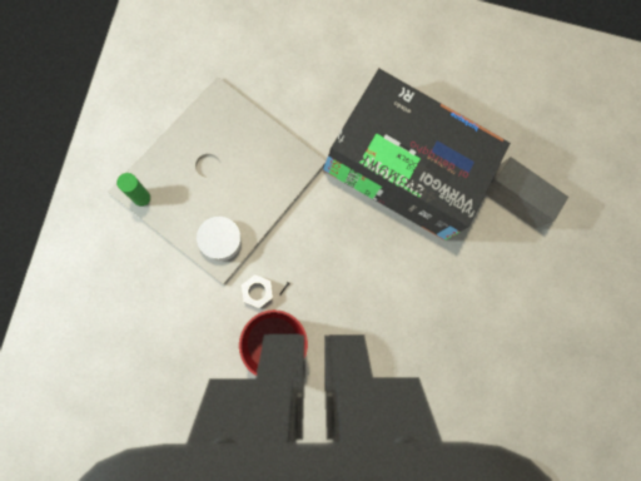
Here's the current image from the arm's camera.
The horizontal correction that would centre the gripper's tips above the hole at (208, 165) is 8.8 inches.
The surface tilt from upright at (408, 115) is 90°.
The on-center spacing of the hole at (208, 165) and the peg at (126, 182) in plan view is 3.3 inches.
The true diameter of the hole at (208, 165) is 1.2 inches.
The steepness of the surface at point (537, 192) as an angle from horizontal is 0°.
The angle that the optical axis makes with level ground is 77°.
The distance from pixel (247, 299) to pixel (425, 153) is 10.0 inches.
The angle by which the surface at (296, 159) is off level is 0°.
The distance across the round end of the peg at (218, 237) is 1.9 inches.
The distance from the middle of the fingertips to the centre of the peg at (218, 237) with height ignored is 5.3 inches.
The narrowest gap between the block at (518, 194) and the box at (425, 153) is 0.5 inches.
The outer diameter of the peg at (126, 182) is 0.8 inches.
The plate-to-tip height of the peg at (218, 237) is 0.8 inches.
